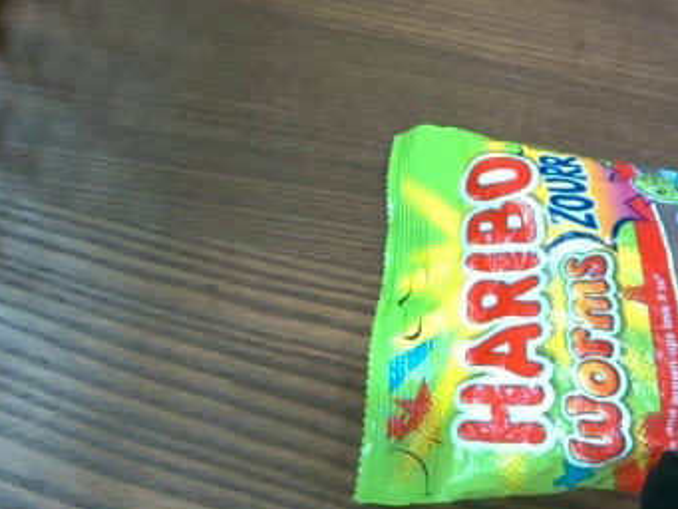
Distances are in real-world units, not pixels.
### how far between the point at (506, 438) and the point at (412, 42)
0.181 m.

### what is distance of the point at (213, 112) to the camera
0.256 m.

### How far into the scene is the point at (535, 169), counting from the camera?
0.227 m.

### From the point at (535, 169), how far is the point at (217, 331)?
0.122 m.

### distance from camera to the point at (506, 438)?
0.179 m.

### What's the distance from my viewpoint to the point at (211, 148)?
0.248 m.

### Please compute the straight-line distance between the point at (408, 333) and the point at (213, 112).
0.121 m.

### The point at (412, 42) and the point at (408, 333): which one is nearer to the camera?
The point at (408, 333).

